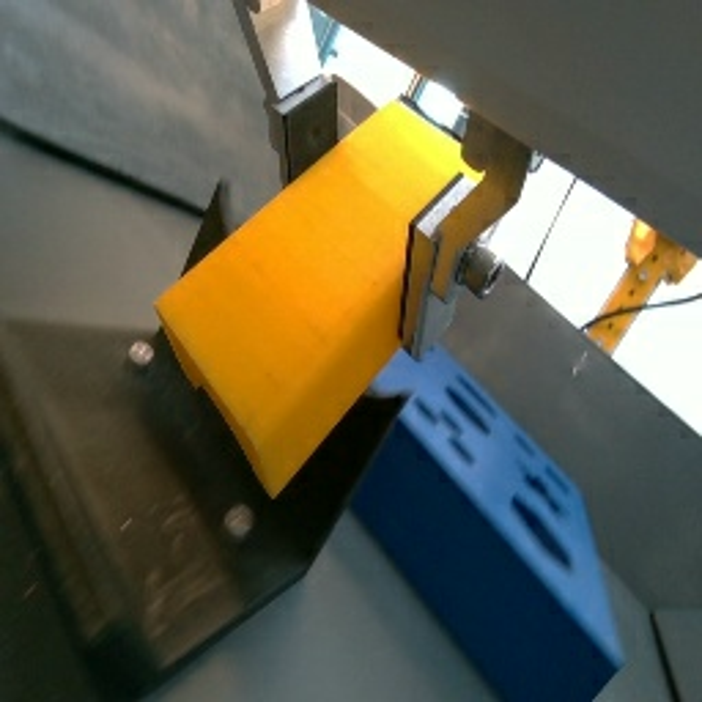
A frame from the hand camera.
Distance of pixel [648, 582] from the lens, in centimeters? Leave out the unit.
45.7

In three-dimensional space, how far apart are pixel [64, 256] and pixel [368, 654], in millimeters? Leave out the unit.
211

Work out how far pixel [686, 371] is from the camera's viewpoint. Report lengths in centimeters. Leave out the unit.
100.8

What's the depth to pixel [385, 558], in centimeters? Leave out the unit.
22.4

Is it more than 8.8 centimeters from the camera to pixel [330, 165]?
Yes.

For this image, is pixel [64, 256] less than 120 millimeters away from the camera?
No.

